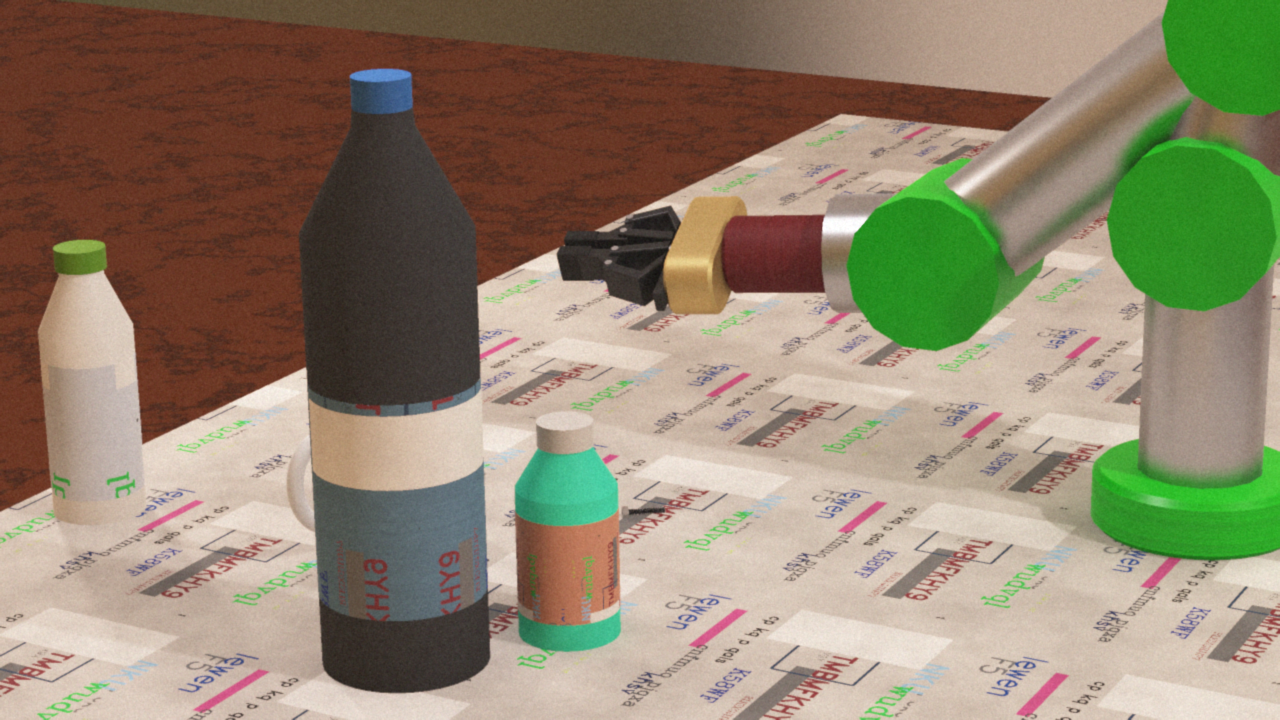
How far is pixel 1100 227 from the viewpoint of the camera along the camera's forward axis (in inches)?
88.34

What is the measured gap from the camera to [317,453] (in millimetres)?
1391

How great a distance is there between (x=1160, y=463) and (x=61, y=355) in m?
0.639

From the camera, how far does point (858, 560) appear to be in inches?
61.78

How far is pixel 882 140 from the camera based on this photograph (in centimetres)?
254.5

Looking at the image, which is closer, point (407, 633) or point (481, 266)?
point (407, 633)

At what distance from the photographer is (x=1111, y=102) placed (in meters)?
1.541

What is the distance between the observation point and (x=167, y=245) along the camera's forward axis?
5.043m

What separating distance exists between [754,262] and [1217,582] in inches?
13.52

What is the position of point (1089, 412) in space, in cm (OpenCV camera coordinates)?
(29.4, 3.4, 180.8)

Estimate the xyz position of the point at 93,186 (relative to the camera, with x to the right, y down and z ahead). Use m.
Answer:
(-1.082, -0.344, 5.471)

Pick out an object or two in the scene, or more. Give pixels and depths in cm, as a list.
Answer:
- bottle [567, 540]: 143.5 cm

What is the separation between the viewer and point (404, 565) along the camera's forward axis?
1.386 metres

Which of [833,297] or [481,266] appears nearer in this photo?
[833,297]

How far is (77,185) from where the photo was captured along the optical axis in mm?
5481

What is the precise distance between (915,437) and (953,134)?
84.6cm

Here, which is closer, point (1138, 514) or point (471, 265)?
point (471, 265)

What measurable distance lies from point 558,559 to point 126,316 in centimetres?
34.8
